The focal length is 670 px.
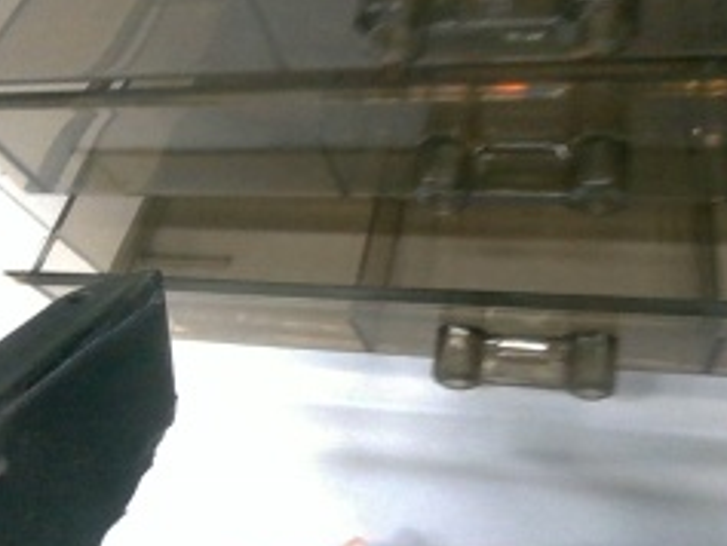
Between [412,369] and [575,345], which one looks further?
[412,369]

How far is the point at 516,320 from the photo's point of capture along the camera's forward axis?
133 millimetres

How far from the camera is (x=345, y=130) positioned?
0.389 feet

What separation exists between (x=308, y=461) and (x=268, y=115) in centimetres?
7.5

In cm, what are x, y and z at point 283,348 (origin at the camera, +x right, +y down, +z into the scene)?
(-1.9, 1.8, 16.5)

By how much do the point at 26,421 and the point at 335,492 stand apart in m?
0.09

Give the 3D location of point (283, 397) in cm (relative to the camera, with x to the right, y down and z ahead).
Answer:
(-1.8, 2.9, 15.8)

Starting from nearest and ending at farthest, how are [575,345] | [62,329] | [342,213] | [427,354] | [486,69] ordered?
[62,329]
[486,69]
[575,345]
[427,354]
[342,213]

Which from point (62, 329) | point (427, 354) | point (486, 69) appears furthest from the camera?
point (427, 354)

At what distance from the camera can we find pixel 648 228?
152 millimetres

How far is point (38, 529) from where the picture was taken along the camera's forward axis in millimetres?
66

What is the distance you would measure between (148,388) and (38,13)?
0.07 metres

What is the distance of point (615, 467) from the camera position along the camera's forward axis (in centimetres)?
13.0

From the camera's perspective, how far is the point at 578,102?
10.1cm

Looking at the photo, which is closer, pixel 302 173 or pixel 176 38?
pixel 176 38

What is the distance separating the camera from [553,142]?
4.26 inches

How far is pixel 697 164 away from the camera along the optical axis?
105 millimetres

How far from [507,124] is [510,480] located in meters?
0.07

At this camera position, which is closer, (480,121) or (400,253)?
(480,121)

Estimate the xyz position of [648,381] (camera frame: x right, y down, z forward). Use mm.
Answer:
(60, 23, 136)

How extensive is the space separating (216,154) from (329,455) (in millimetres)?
68

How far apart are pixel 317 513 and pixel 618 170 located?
3.64 inches

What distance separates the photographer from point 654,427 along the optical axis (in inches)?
5.16
